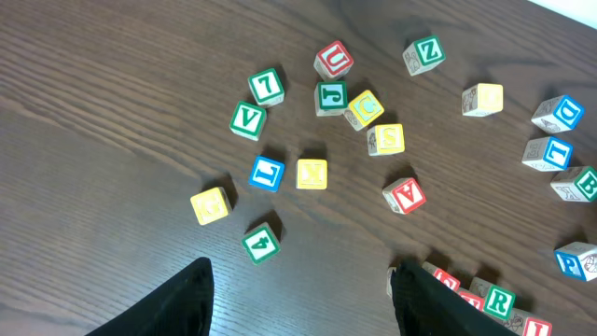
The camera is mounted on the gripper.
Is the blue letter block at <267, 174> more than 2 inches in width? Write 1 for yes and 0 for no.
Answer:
0
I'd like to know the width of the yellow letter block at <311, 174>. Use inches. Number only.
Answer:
1.2
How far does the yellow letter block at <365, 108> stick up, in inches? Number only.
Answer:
1.2
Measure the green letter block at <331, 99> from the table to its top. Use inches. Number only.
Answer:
1.2
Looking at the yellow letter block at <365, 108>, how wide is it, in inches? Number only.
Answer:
1.5
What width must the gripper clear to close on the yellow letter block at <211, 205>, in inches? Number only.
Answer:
1.3
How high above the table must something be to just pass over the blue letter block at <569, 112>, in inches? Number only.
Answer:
1.2
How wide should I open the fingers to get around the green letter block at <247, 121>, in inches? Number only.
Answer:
1.2
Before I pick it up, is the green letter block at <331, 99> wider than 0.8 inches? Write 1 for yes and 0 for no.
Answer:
1
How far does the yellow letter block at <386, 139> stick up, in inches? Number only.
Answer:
1.2
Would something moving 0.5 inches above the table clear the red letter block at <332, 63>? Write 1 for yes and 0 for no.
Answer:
0
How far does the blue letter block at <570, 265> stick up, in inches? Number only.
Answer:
1.0
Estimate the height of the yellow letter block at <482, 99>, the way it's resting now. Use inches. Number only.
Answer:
1.2
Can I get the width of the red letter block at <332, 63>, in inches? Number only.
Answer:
1.4
